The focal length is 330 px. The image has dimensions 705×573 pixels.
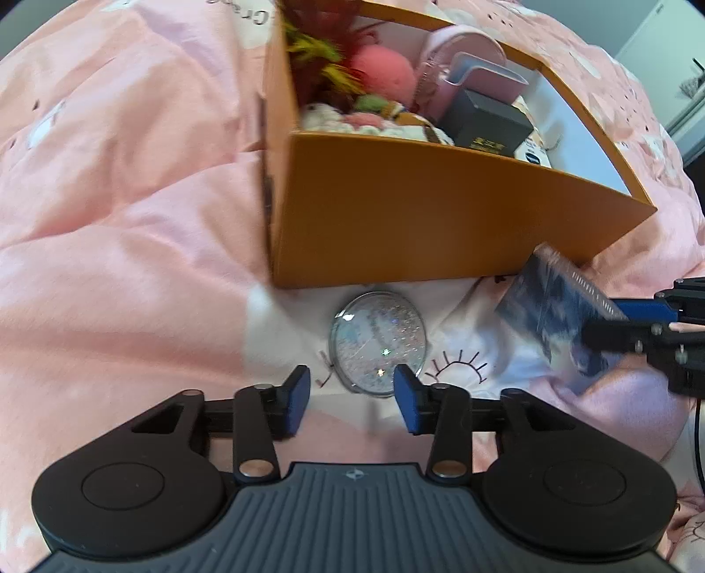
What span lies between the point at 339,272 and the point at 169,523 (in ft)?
0.473

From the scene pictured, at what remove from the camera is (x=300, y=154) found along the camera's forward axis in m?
0.095

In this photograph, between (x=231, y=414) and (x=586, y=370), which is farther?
(x=586, y=370)

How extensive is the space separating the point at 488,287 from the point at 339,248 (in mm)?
119

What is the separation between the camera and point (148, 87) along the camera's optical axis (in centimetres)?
17.0

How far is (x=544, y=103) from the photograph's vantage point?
10.58 inches

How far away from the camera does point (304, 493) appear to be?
5.2 centimetres

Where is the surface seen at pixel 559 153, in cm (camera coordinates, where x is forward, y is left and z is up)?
(27.0, -20.9, 14.7)

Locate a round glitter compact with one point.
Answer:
[378, 341]

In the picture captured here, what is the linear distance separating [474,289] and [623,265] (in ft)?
0.590

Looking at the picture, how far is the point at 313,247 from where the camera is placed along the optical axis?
0.145m

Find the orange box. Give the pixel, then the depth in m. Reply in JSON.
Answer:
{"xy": [440, 220], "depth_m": 0.144}

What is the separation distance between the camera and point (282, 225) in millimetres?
128

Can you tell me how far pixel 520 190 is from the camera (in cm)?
13.1

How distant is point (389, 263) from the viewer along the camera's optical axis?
173 millimetres

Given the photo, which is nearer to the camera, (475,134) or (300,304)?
(300,304)

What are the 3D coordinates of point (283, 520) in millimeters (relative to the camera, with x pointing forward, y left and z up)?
(44, 12, -37)

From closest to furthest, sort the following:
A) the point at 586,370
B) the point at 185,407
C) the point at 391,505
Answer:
the point at 391,505 → the point at 185,407 → the point at 586,370

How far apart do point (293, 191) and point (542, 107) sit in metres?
0.322
